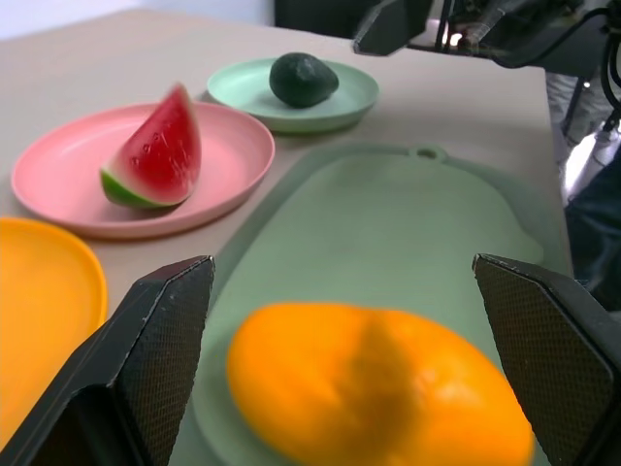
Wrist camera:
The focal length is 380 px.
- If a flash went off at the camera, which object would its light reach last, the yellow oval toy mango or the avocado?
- The avocado
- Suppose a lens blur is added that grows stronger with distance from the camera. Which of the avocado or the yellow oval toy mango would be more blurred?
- The avocado
